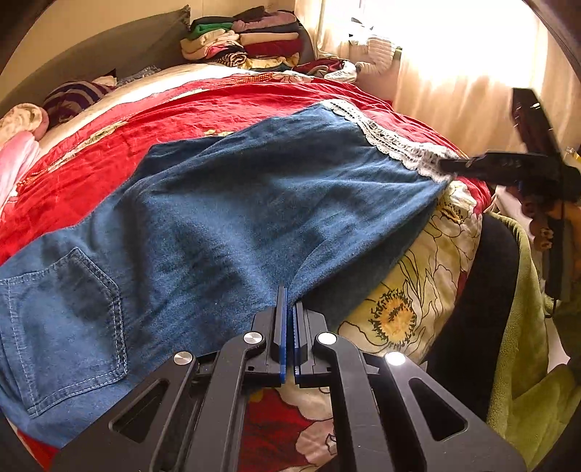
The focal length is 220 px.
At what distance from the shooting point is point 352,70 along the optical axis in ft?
3.78

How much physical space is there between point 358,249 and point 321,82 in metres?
0.51

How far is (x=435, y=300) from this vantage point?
0.15 m

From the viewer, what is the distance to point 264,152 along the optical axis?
171 millimetres

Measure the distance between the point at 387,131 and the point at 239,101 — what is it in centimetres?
27.2

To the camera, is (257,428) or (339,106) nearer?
(257,428)

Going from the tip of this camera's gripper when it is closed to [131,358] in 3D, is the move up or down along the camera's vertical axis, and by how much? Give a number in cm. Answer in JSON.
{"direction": "down", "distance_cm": 3.0}

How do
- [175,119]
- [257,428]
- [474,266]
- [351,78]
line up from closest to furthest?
1. [257,428]
2. [474,266]
3. [175,119]
4. [351,78]

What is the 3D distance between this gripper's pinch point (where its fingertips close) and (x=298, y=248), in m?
0.03

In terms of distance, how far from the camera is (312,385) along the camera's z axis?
0.214ft

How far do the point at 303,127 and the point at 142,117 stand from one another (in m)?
0.33

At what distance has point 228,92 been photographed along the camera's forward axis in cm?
37.3

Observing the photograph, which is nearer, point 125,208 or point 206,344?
point 206,344

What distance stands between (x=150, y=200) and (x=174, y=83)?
79.0 centimetres

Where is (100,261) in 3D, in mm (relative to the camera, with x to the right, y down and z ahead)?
(-128, 15, 111)

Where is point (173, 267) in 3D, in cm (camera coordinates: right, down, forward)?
(-6.6, 1.6, 11.4)

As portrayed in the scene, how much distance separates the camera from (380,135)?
0.787 feet

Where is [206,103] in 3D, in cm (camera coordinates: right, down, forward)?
(-15.3, -25.4, 34.1)

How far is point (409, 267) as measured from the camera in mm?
156

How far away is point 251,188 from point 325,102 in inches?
7.25

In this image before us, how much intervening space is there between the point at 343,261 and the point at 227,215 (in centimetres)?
8.0

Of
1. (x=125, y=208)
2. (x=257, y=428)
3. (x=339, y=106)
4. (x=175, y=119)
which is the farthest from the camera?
(x=175, y=119)

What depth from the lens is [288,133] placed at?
18.4 cm

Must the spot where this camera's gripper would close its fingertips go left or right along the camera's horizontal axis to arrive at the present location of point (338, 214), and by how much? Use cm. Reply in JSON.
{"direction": "right", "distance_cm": 3.6}

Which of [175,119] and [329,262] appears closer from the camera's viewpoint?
[329,262]

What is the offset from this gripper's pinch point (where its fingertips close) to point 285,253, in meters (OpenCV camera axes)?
(-0.002, -0.026, 0.007)

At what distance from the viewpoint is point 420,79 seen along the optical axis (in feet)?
3.14
